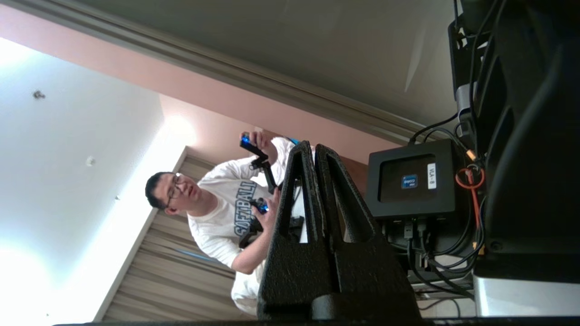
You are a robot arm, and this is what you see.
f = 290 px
* **the surface at <383, 179> vs the surface at <519, 34> farther:** surface at <383, 179>
* **camera-to-surface at <564, 243> distance (cm):** 31
* **the surface at <555, 46> depth estimate (cm):** 18
* **estimated depth of the surface at <348, 98> (cm):** 103
